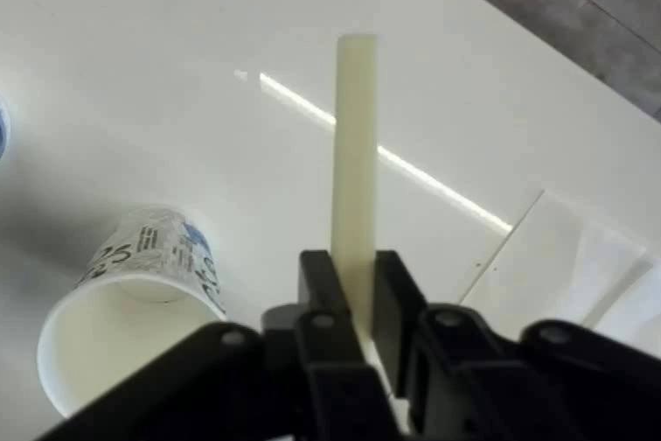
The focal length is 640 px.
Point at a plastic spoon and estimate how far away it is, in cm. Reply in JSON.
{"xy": [355, 139], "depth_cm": 16.4}
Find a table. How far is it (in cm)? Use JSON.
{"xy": [164, 61], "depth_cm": 34.2}
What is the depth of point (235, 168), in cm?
36.5
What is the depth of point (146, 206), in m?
0.370
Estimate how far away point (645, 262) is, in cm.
39.4
